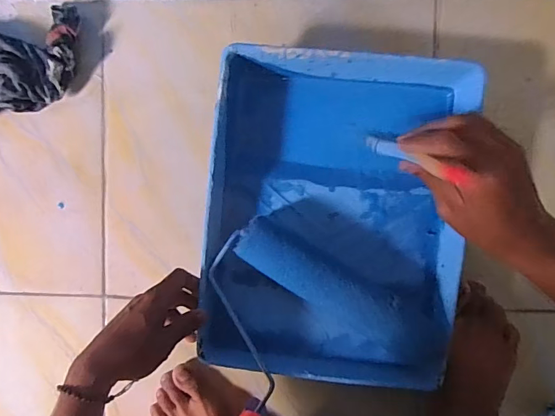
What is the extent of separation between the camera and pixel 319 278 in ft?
1.506

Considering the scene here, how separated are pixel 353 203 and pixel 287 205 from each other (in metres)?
0.075

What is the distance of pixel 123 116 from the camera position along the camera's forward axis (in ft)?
1.752

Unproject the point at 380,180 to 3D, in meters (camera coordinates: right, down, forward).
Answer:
(0.115, -0.030, 0.510)

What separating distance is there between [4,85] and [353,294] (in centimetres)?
45.7

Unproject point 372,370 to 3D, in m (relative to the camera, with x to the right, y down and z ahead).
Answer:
(0.107, 0.187, 0.494)

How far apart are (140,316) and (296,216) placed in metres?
0.210

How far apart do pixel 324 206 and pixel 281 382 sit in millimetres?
228

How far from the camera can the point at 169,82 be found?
53.1 cm

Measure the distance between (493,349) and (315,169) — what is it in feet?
0.956

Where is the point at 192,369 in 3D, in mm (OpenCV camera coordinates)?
(-106, 201, 520)

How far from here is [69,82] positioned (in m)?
0.519

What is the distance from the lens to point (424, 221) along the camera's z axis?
1.658 feet

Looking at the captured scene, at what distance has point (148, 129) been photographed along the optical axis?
0.534 meters

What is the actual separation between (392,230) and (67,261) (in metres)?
0.402

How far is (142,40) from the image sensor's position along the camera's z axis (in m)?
0.525

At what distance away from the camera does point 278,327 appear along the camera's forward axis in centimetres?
50.4

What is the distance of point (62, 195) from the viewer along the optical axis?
533mm
